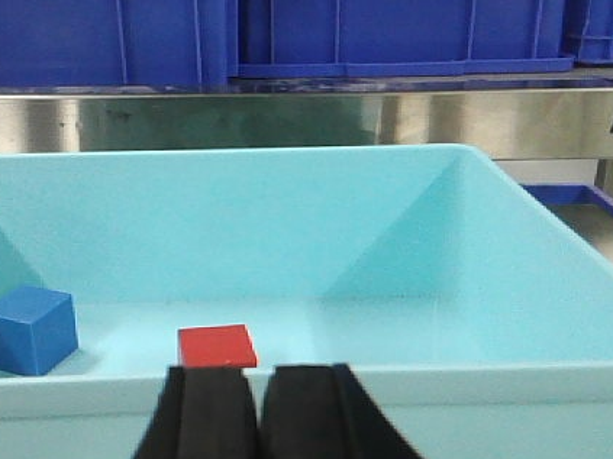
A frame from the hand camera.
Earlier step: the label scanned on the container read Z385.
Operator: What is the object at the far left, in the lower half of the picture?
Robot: A blue cube
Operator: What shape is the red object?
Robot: The red object is shaped like a cube or block.
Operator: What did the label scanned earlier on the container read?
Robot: The label scanned earlier read Z385.
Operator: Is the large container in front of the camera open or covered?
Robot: Open, with no lid
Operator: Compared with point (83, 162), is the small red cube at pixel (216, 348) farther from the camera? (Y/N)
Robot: N
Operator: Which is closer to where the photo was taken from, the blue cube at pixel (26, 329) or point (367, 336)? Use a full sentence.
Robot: Comparing how far the blue cube at pixel (26, 329) and point (367, 336) are from the camera, the nearer is the blue cube at pixel (26, 329).
